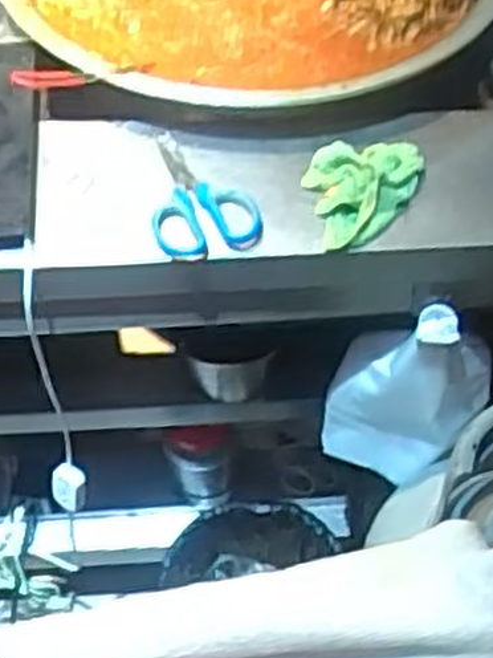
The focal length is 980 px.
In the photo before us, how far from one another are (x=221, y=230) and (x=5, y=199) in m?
0.203

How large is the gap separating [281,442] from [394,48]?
649 mm

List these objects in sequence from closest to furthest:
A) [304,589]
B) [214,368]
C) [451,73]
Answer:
[304,589] → [451,73] → [214,368]

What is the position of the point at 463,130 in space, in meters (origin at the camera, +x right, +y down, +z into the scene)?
(0.228, -0.208, 1.027)

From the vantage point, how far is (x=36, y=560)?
135.5cm

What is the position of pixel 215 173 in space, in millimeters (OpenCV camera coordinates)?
(-31, -157, 995)

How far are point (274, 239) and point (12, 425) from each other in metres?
0.454

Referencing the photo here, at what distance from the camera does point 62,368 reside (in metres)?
1.231

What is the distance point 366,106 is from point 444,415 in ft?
1.116

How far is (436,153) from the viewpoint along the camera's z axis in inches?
39.74

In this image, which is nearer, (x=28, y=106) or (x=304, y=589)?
(x=304, y=589)

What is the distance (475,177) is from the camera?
3.245 ft

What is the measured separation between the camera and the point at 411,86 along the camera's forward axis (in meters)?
1.003

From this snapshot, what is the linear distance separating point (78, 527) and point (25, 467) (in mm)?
122

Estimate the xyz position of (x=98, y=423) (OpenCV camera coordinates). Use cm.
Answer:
(-18.2, 11.7, 120.6)

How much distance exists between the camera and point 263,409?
1.206 m

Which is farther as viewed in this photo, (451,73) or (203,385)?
(203,385)

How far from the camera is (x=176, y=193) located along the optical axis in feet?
3.062

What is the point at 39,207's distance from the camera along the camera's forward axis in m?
0.948

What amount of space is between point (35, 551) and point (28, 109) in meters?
0.655

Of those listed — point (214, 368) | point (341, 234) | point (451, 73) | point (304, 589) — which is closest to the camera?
point (304, 589)

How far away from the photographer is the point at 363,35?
1.040m
